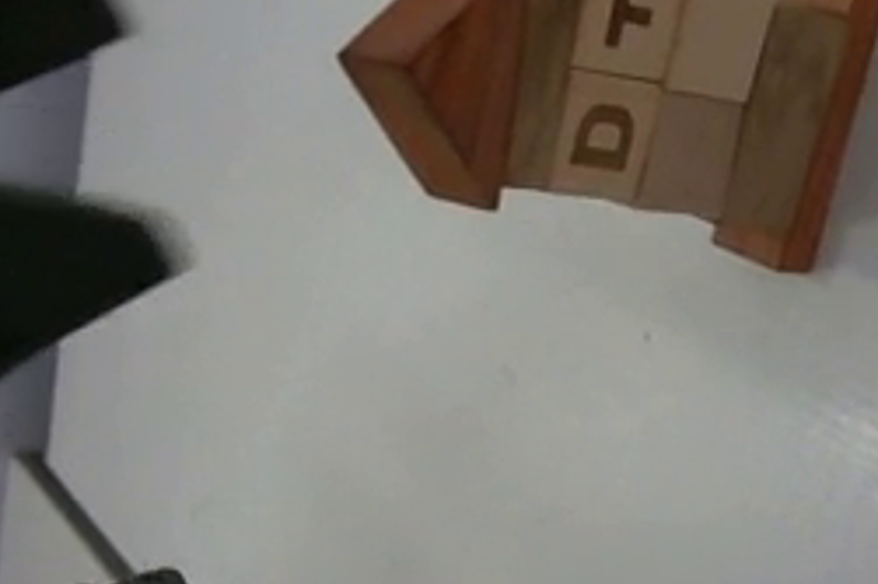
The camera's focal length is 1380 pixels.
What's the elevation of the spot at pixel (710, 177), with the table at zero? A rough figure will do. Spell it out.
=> five centimetres
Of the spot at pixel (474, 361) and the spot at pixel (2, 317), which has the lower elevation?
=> the spot at pixel (474, 361)
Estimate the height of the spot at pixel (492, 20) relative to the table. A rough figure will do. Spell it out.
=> thirteen centimetres
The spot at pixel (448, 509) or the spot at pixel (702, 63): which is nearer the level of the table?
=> the spot at pixel (448, 509)
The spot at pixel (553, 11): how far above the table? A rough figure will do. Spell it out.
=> eleven centimetres
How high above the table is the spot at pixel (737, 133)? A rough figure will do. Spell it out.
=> four centimetres
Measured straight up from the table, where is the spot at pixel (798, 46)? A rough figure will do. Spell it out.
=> three centimetres
